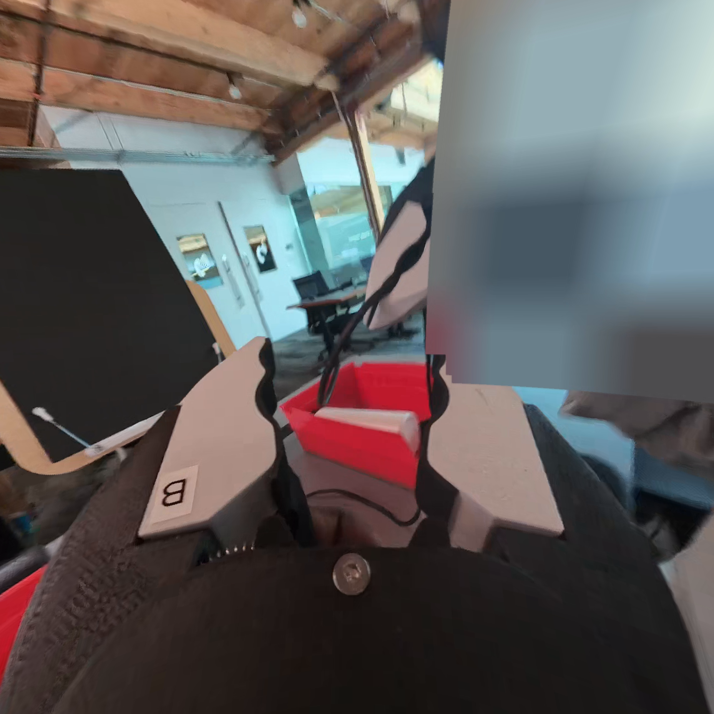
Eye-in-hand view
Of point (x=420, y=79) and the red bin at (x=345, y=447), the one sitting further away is point (x=420, y=79).
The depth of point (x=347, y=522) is 40 centimeters.
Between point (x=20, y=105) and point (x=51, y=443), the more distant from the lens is point (x=20, y=105).
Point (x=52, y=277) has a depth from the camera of 47 centimeters.
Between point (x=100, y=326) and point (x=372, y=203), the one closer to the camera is point (x=100, y=326).
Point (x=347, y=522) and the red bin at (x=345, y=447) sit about 12 centimeters from each other.
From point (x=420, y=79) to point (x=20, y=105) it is 511 centimeters.
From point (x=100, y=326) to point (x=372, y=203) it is 489 centimeters.
